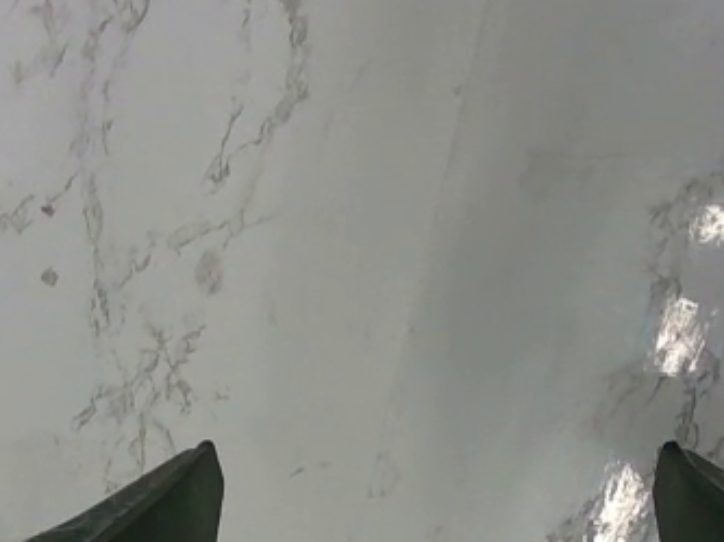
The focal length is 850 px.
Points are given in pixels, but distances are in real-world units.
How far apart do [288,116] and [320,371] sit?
0.233 feet

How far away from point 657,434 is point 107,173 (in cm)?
20.9

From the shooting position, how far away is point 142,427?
0.952 feet

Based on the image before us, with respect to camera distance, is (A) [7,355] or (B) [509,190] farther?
(A) [7,355]

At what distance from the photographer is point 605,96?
0.587ft

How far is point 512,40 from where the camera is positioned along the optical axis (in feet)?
0.639

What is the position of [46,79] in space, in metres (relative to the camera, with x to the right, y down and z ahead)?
(-0.114, -0.069, 0.328)

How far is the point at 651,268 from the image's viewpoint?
171mm

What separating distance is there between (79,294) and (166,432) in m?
0.066

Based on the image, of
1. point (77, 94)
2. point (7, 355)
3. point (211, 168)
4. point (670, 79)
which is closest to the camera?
point (670, 79)

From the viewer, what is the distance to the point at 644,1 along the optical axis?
0.570 feet

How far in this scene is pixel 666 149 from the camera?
170mm

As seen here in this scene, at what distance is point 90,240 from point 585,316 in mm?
194

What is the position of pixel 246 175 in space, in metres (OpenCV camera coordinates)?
(-0.033, -0.027, 0.254)

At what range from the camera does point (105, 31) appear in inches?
11.90

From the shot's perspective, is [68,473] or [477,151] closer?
[477,151]

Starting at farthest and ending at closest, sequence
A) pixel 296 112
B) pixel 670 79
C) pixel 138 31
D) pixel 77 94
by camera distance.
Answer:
1. pixel 77 94
2. pixel 138 31
3. pixel 296 112
4. pixel 670 79

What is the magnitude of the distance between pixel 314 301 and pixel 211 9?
3.76 inches

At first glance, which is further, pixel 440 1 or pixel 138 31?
pixel 138 31

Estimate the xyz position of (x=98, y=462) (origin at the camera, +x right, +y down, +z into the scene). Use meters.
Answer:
(-0.093, 0.068, 0.308)

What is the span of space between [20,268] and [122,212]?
2.82 inches

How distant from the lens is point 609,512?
176 mm

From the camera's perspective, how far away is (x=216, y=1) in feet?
0.866
